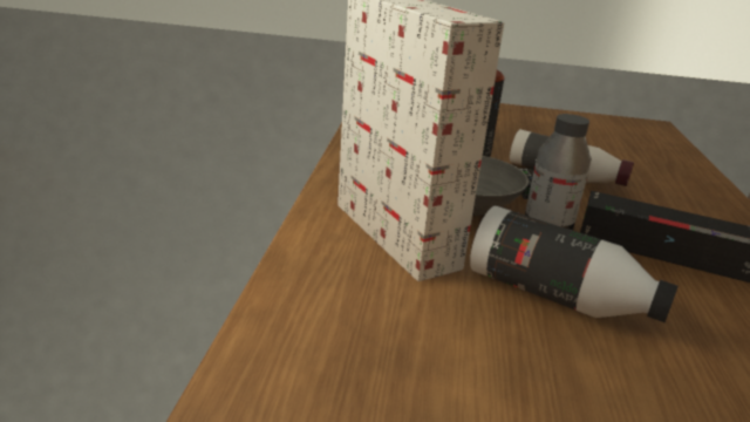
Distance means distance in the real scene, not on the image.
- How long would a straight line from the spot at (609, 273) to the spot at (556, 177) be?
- 14.2 cm
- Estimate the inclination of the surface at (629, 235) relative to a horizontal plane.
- 90°
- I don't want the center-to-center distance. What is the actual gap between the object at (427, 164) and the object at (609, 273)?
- 1.0 cm
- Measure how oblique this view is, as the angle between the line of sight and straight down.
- 63°
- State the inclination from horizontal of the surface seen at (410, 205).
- 90°
